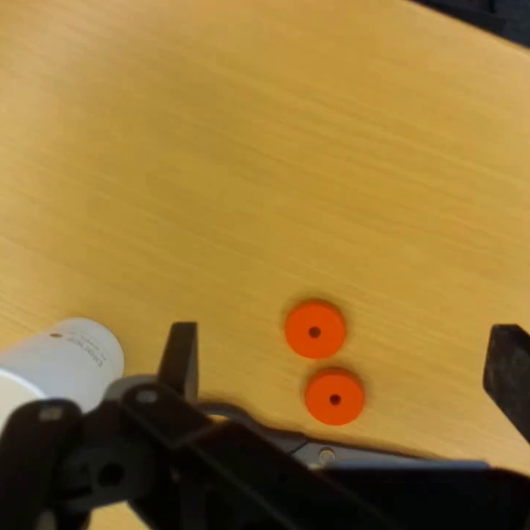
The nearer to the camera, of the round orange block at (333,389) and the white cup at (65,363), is the white cup.
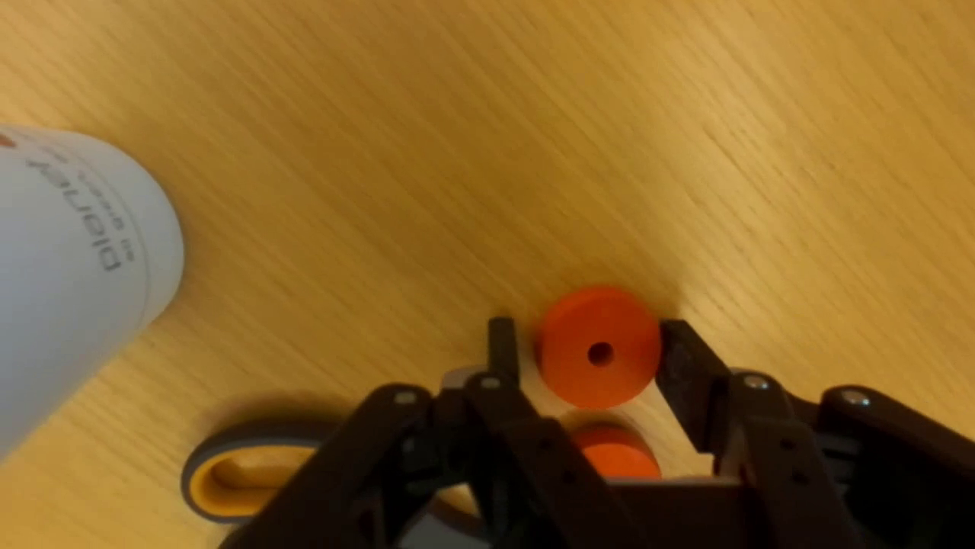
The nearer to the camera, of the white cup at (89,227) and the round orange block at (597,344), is the white cup.
